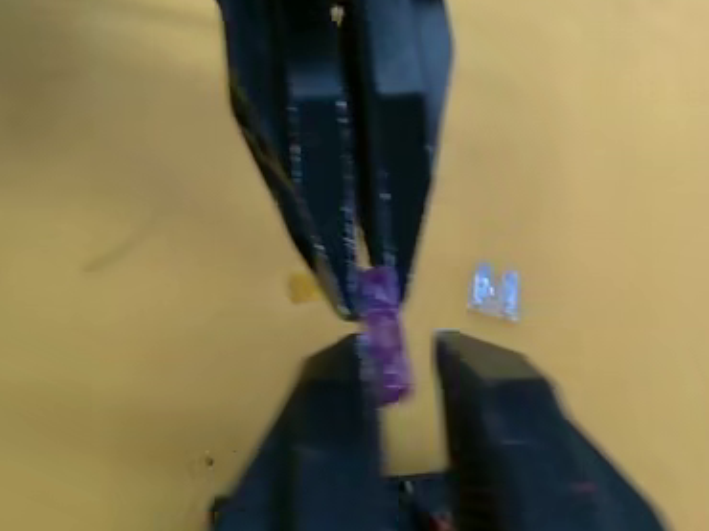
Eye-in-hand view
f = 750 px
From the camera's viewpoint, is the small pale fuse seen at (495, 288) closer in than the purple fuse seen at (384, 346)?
no

